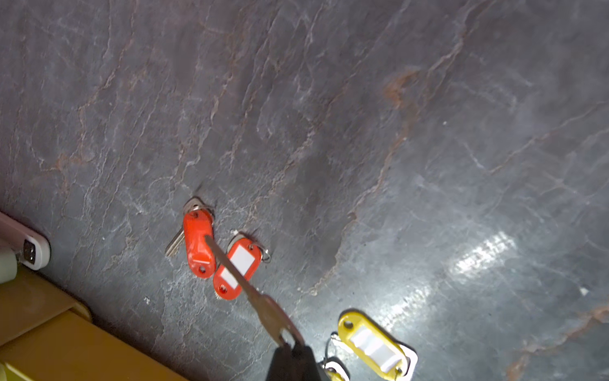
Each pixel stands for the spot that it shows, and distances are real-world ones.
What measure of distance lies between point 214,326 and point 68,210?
0.154 metres

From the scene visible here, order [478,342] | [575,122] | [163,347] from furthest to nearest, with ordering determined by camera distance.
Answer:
[163,347] → [478,342] → [575,122]

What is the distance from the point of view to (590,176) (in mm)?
138

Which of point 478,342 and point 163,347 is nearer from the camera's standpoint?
point 478,342

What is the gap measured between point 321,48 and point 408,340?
0.558 ft

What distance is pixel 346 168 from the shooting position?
0.164 metres

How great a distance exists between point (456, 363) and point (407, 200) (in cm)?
9.8

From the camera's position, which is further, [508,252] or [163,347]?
[163,347]

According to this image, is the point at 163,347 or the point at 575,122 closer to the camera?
the point at 575,122

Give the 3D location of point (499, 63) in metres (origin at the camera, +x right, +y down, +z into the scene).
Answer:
(0.093, -0.056, 0.140)

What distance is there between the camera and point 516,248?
0.149 meters

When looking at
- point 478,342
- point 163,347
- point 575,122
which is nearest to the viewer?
point 575,122

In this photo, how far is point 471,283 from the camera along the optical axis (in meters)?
0.156

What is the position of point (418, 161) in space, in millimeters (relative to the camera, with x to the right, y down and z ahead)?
(62, -14, 154)

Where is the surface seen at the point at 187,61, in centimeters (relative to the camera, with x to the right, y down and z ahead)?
(-7.6, -7.6, 17.7)

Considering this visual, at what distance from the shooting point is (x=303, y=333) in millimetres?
186

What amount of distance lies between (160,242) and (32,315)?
12.0 centimetres

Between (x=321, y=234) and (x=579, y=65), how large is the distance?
14.4 cm

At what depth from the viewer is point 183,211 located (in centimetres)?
19.3

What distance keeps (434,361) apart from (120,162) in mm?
250

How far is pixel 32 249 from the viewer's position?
226mm

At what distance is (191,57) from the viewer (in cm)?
17.6

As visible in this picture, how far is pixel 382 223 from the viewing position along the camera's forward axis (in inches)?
6.42
